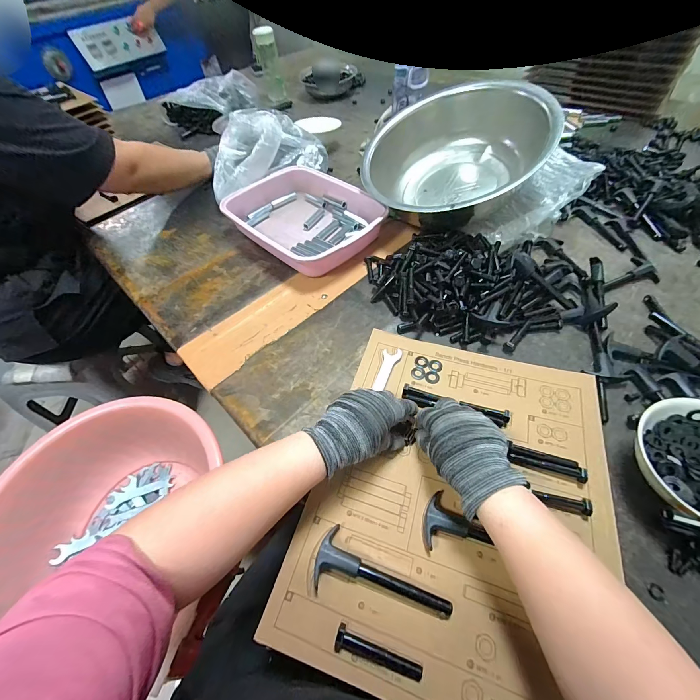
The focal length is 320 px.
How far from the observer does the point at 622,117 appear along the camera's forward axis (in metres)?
0.934

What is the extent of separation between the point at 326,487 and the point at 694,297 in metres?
0.662

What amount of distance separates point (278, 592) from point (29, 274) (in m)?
0.845

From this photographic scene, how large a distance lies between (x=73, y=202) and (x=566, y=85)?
1.425m

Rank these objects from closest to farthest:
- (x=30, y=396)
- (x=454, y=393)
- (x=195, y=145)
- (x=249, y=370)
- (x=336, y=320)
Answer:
(x=454, y=393)
(x=249, y=370)
(x=336, y=320)
(x=30, y=396)
(x=195, y=145)

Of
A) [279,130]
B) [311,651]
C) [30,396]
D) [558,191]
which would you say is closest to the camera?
[311,651]

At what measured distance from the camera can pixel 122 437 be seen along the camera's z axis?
56.1 cm

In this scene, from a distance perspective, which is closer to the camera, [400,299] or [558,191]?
[400,299]

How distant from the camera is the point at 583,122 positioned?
937 millimetres

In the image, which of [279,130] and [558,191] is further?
[279,130]

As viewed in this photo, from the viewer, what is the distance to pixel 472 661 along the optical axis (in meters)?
0.272

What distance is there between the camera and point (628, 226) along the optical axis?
2.033 feet

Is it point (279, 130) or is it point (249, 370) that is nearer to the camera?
point (249, 370)

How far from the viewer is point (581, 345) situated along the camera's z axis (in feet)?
1.572

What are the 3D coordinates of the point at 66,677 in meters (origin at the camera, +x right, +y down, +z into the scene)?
(-0.142, 0.165, 0.159)

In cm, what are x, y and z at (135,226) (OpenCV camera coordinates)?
(-52.6, -30.3, 78.1)

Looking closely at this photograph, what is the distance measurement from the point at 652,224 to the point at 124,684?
938 millimetres

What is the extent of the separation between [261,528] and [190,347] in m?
0.347

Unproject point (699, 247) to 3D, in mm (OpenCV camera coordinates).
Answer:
(646, -190, 588)

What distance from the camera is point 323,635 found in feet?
0.932

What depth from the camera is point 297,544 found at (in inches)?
12.87

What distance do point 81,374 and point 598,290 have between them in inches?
48.28

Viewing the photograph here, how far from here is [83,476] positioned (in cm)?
54.6
